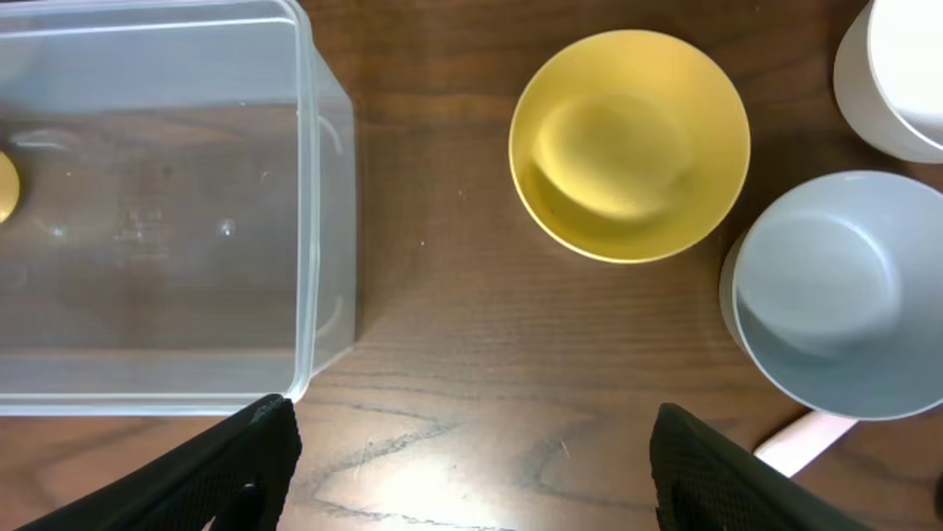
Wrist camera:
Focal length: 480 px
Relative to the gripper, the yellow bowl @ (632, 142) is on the right.
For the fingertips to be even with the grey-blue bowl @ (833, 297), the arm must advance 167 millimetres.
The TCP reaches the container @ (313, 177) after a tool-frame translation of 68 millimetres left, 19 millimetres up and 132 millimetres forward.
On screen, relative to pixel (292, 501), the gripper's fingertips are higher.
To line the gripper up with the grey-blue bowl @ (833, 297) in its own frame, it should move 207 millimetres right and 58 millimetres down.
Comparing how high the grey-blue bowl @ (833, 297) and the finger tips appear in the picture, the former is higher.
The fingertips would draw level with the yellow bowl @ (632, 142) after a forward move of 216 millimetres.
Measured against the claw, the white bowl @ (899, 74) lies right.
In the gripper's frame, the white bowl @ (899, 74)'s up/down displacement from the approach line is 57 millimetres up.
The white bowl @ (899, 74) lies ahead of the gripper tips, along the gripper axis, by 221 millimetres.
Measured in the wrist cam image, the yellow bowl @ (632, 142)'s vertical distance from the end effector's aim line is 19 millimetres up.
